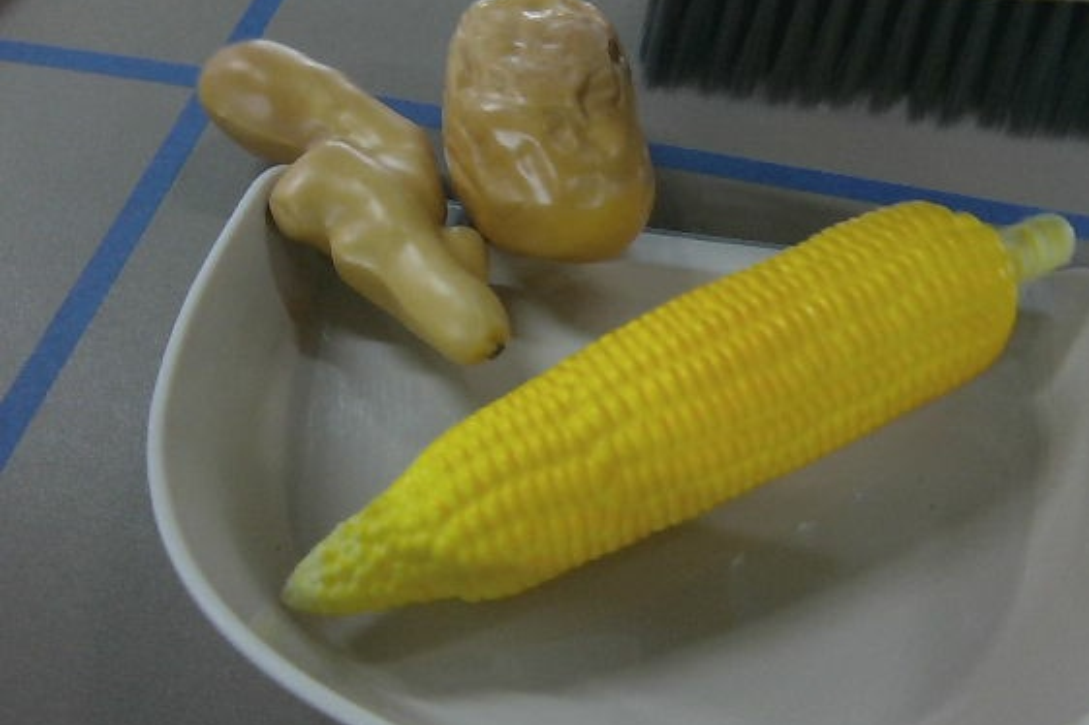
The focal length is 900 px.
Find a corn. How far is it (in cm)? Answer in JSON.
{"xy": [781, 361], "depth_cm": 19.5}
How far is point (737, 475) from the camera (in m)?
0.195
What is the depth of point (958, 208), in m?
0.291
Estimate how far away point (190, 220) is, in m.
0.273
